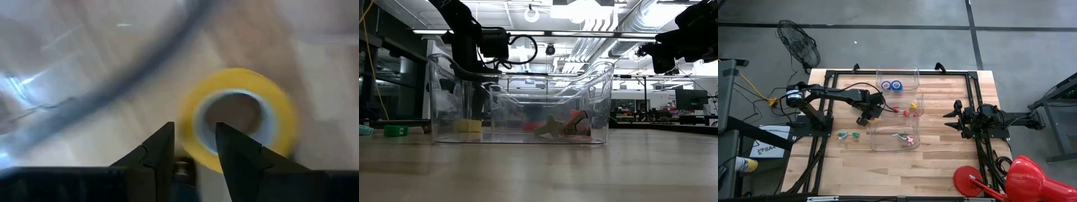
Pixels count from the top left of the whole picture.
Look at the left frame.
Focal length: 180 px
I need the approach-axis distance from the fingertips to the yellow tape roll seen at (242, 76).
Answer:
2.1cm
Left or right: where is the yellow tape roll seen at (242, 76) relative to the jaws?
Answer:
right
